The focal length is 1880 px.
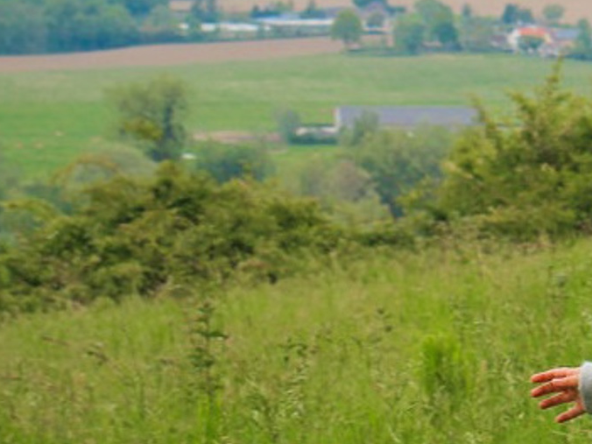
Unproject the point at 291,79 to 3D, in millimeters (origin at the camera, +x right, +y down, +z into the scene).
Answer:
(-142, -4418, 58626)

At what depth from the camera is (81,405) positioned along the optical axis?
6526 mm

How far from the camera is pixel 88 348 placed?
8902 millimetres

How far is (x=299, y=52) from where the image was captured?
202ft

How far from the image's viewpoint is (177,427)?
5793 millimetres

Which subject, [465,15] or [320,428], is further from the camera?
[465,15]

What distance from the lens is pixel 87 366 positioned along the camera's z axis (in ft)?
27.4

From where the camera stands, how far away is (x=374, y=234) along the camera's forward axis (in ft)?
47.7

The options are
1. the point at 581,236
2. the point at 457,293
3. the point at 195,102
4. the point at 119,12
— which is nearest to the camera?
the point at 457,293

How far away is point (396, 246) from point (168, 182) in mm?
2055

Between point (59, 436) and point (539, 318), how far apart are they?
1.92 m

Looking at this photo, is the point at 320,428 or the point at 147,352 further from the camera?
the point at 147,352

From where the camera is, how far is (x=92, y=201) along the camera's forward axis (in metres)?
15.0

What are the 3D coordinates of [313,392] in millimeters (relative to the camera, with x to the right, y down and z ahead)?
(56, 557, 6171)

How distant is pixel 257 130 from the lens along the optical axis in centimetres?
4973

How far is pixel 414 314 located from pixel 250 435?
3525 mm

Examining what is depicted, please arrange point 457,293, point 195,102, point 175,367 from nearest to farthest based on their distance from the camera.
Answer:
point 175,367 < point 457,293 < point 195,102

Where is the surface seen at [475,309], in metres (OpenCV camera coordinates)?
(0.76, 0.37, 7.93)

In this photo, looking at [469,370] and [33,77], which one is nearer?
[469,370]

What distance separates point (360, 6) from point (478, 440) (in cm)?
5936

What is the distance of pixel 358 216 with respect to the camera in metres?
15.9

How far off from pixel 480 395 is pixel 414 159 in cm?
2122

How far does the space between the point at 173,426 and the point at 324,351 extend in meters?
1.66
